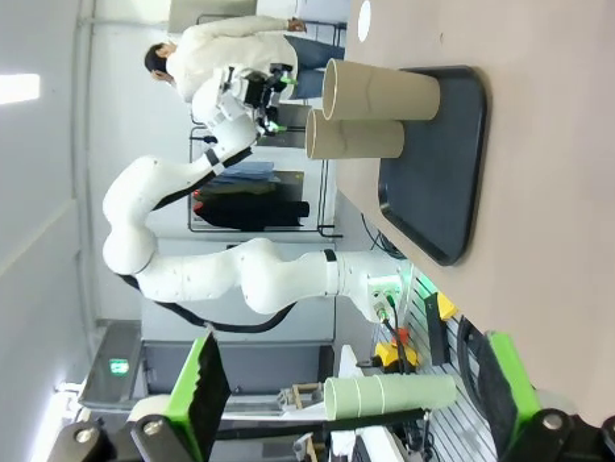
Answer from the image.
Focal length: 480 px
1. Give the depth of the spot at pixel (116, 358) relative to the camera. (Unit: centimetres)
I'd say 469.5 cm.
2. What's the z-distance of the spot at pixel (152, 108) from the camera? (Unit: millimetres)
4101 mm, roughly.
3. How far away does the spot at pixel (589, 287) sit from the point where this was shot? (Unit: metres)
It's 0.361 m away.
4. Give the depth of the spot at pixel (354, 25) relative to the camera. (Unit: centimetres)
About 110.6 cm.
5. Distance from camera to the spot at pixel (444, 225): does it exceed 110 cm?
No.
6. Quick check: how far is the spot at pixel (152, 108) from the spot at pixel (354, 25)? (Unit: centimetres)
They're about 341.7 cm apart.
